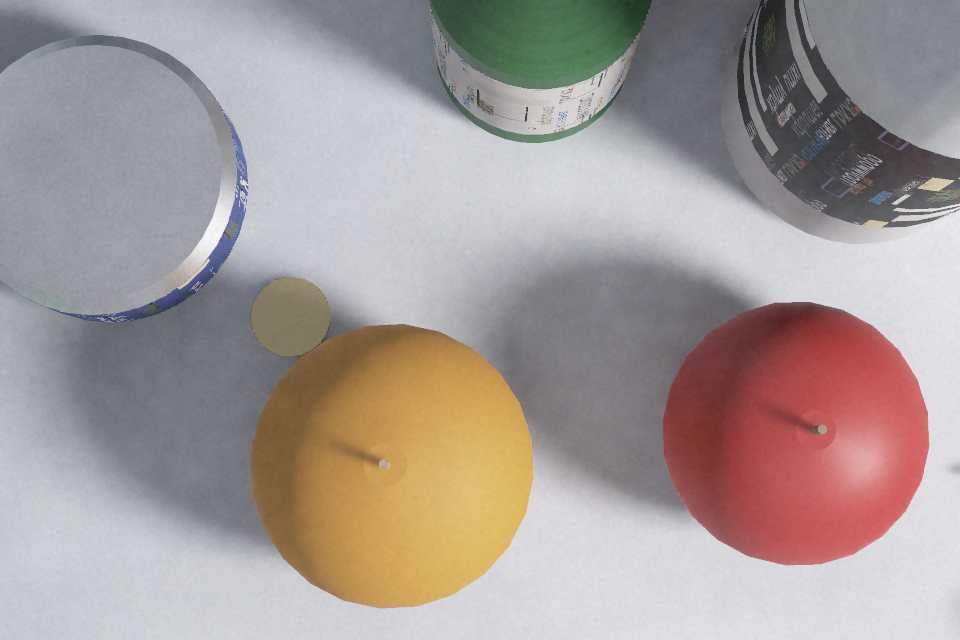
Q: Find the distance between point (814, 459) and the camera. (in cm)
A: 51.7 cm.
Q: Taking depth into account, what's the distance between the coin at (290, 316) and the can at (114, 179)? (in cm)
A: 7.1 cm.
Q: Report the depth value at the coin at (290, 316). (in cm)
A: 59.0 cm.
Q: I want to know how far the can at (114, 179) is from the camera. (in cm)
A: 56.0 cm.
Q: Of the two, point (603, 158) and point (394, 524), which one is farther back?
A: Point (603, 158).
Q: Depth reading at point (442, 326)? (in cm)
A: 59.1 cm.
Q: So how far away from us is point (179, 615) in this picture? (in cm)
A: 58.4 cm.
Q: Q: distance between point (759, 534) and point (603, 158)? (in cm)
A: 13.6 cm.
